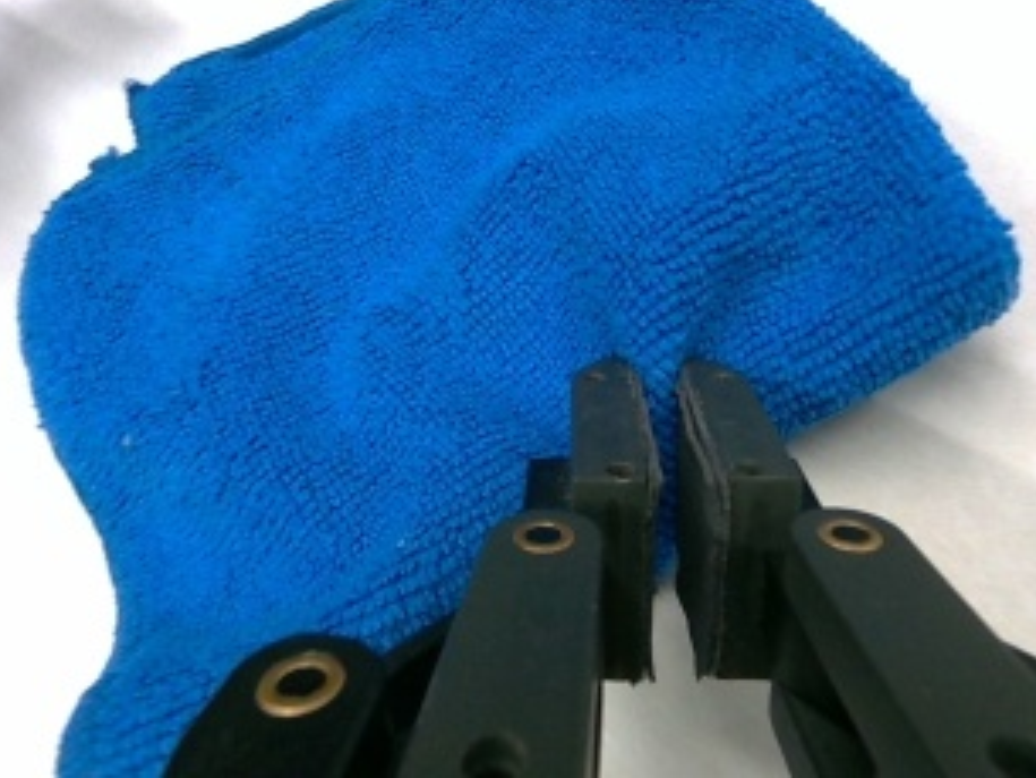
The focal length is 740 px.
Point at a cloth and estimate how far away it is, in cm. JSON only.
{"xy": [538, 168], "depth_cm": 11.9}
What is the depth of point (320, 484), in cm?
10.8
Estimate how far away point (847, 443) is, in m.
0.113
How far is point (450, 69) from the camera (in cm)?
15.5
